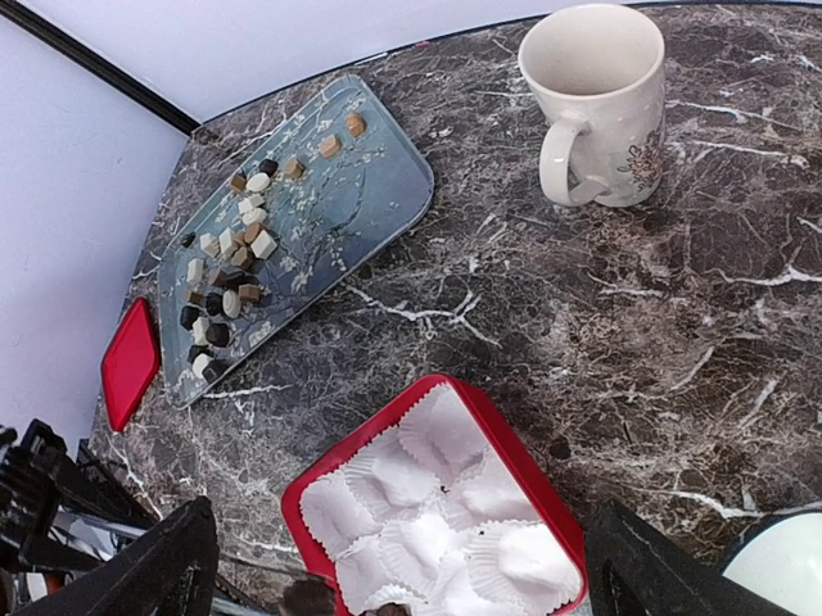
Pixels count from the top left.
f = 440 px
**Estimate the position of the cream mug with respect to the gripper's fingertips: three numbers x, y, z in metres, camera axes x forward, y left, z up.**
[0.163, -0.136, 0.227]

